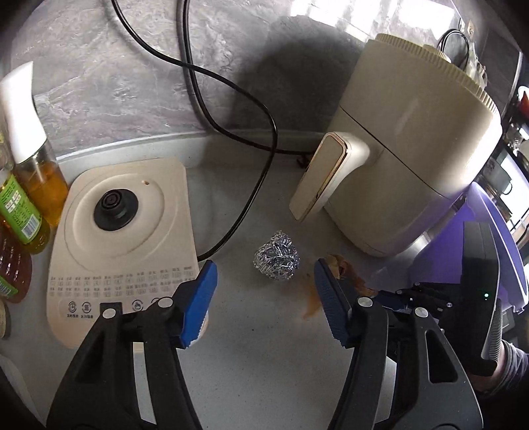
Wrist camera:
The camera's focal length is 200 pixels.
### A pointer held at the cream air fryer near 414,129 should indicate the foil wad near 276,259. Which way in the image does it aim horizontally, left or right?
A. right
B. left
B

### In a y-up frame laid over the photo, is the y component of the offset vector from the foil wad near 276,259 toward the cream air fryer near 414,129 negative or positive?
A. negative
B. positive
B

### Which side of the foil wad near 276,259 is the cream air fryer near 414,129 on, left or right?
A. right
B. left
A

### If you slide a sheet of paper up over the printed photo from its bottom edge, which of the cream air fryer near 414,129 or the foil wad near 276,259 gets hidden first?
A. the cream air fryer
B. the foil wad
B

